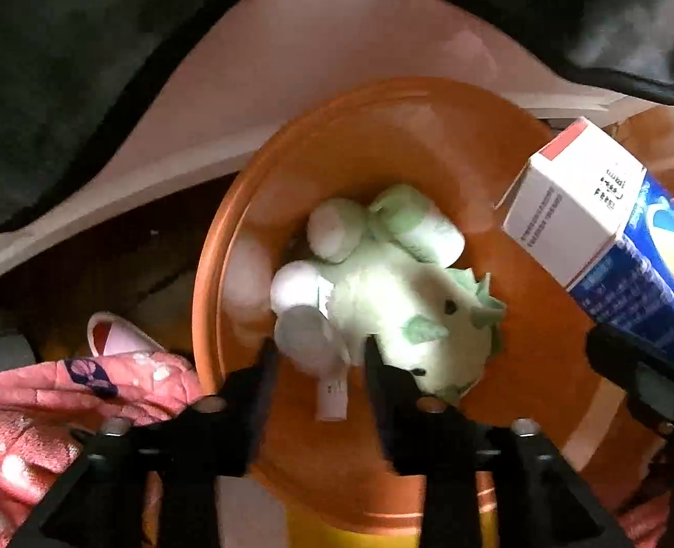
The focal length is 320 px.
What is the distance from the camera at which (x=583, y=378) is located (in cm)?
15.2

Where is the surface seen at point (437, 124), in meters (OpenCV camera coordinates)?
(0.057, -0.083, 0.158)

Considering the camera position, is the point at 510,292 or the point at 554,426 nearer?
the point at 554,426

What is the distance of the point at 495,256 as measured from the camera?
257 mm

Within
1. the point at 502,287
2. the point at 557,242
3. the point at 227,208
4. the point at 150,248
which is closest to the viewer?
the point at 557,242

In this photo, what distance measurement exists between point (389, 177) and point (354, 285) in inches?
3.72

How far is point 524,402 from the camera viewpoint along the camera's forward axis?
0.638ft

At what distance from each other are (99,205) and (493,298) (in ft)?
1.148

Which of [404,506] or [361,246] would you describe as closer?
[404,506]

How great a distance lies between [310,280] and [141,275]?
25.3 cm

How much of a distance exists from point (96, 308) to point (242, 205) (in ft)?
1.253

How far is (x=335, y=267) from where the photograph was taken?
267 millimetres

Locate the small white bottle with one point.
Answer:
[306, 342]

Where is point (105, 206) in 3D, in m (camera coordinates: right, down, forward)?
(-0.199, -0.058, 0.217)

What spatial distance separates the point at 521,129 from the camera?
0.437 ft

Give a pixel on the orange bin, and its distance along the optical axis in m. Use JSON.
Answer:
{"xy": [226, 265], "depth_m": 0.124}

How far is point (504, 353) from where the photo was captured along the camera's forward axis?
240mm

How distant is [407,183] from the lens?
0.844ft

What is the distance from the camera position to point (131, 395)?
215 mm
